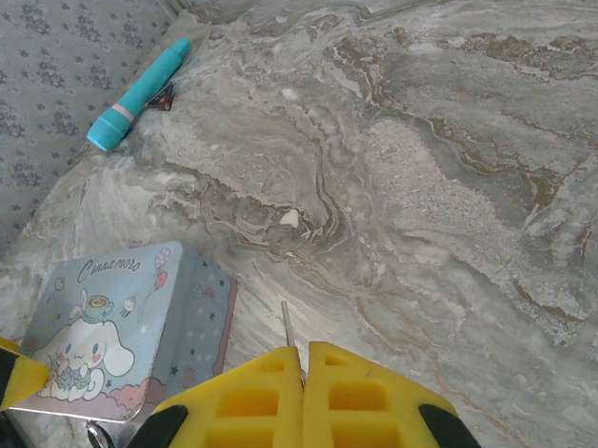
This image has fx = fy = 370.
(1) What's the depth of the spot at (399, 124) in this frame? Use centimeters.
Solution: 34.1 cm.
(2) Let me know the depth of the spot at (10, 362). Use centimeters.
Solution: 25.3 cm.
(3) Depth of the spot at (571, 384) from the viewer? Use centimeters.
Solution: 19.6 cm.
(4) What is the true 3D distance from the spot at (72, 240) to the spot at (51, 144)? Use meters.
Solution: 0.266 m.
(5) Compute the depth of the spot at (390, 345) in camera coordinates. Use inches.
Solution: 9.8 in.
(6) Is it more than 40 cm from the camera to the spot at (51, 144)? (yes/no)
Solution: Yes.
